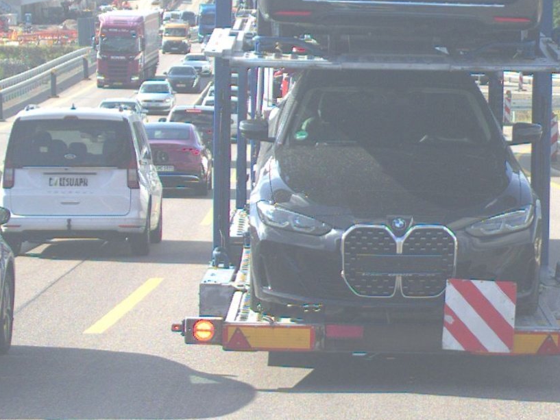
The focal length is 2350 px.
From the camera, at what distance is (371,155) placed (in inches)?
578

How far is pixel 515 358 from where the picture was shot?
13844mm

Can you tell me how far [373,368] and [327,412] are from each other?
2.47m

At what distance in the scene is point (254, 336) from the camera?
14.2 meters

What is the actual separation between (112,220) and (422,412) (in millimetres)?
14896

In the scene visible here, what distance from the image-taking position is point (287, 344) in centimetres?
1419

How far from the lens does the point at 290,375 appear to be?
47.7ft

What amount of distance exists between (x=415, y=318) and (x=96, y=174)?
12652 mm

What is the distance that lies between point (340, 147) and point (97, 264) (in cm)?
1237

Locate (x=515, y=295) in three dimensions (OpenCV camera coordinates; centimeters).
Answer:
(139, 50, 1382)

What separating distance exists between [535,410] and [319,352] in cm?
145

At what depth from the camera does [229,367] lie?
1595cm

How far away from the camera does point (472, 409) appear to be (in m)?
13.6

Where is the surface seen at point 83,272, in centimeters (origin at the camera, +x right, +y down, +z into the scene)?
(-213, 67, 2561)

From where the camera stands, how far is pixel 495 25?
1453 centimetres

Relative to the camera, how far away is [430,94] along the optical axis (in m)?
16.0

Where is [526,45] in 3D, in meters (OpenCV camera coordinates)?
(1.58, -1.05, 15.04)

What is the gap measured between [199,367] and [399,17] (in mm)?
2876
